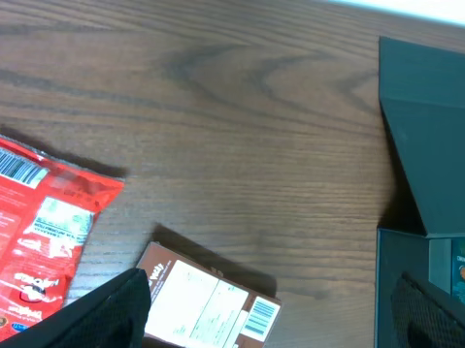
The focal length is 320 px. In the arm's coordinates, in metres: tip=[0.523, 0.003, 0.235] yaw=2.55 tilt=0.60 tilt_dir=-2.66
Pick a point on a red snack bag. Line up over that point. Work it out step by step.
Red snack bag: pixel (34, 200)
Spot straight below the gripper: (194, 221)
Gap right in the image ≈ -0.131 m
Gap up in the image ≈ 0.021 m
Image right, in the arm's axes = (cos(yaw), sin(yaw)) = (cos(2.55), sin(2.55)) = (-0.830, 0.558)
Image up, in the arm's axes = (-sin(yaw), cos(yaw)) = (-0.558, -0.830)
Move = gap right × image right + gap up × image up = -0.131 × (-0.830, 0.558) + 0.021 × (-0.558, -0.830) = (0.097, -0.091) m
New position = tip + move = (0.523, 0.003) + (0.097, -0.091) = (0.620, -0.088) m
Length of the move = √(0.097² + (-0.091)²) = 0.133 m
Lined up to begin with (within 0.02 m)? 0.133 ≥ 0.02, so no
